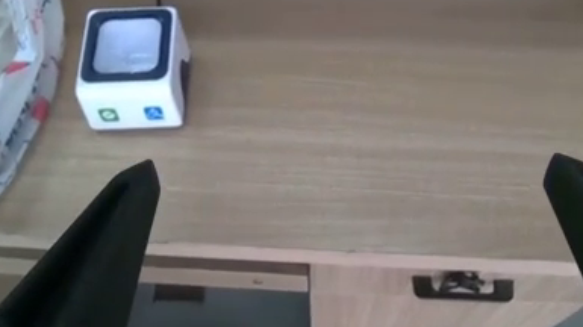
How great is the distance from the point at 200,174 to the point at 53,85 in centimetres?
20.9

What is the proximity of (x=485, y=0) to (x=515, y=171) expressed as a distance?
0.255 meters

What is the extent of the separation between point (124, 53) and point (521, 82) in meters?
0.411

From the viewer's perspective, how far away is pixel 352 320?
2.073ft

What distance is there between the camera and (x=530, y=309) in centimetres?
56.2

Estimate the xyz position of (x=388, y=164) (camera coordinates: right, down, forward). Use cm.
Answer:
(9.4, 0.1, 47.3)

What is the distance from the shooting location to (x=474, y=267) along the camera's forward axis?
0.425 m

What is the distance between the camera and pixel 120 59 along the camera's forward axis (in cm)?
49.1

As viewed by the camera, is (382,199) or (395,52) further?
(395,52)

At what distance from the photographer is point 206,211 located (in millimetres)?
449

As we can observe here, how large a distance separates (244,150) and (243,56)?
0.133 metres

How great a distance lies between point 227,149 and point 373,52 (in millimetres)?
205

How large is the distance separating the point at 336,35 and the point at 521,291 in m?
0.350

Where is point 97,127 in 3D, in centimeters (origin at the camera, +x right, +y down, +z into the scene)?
(-19.5, -3.5, 50.9)

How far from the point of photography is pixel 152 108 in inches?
19.43

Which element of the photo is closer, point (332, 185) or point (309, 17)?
point (332, 185)

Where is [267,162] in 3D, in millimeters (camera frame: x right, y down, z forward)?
(-23, 0, 479)

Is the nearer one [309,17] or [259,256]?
[259,256]

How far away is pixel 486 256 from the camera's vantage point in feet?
1.361

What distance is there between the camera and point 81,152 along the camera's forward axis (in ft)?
1.625

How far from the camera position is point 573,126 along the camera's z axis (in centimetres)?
49.2
